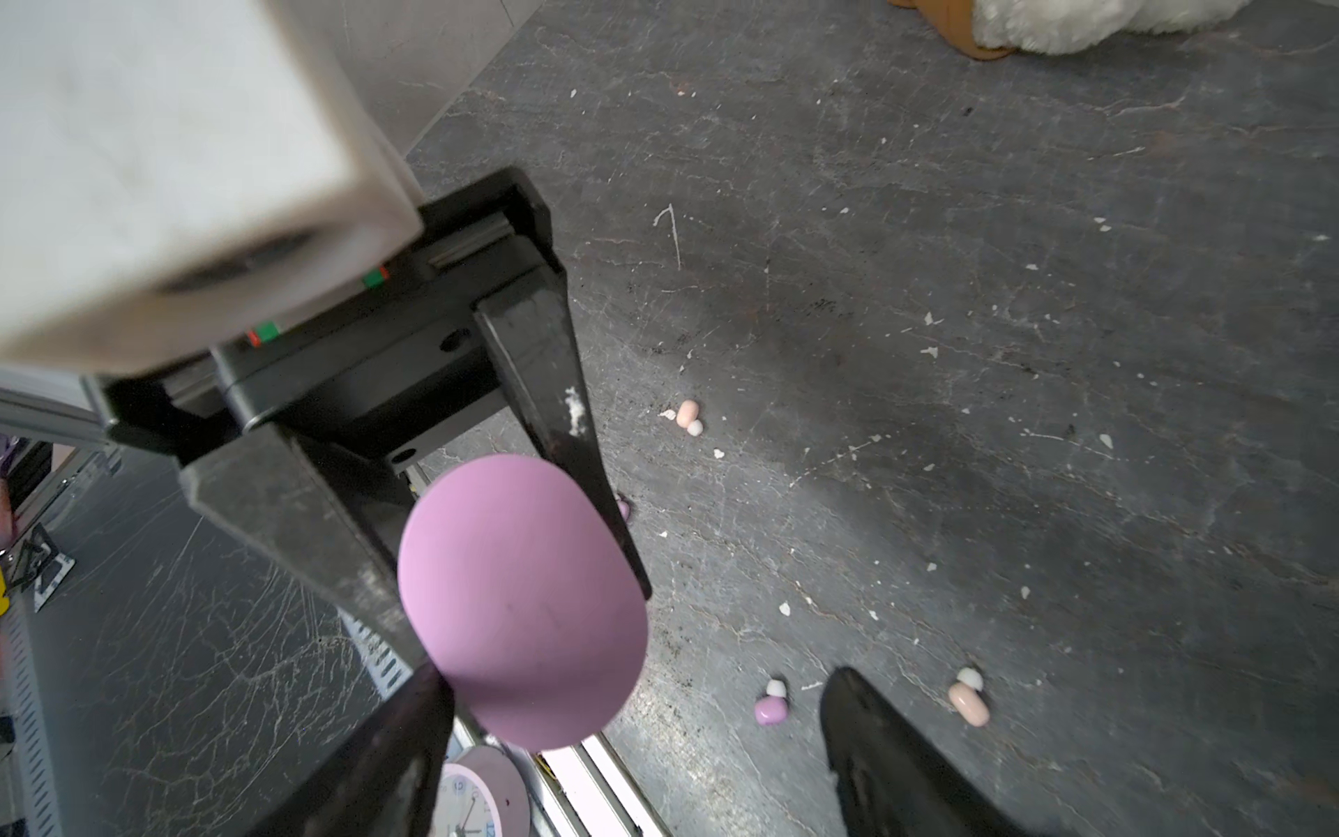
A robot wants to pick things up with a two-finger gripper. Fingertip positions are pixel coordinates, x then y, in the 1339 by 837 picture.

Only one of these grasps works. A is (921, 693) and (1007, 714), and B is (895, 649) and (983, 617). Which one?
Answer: A

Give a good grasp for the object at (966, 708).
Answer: [[921, 678], [1008, 711]]

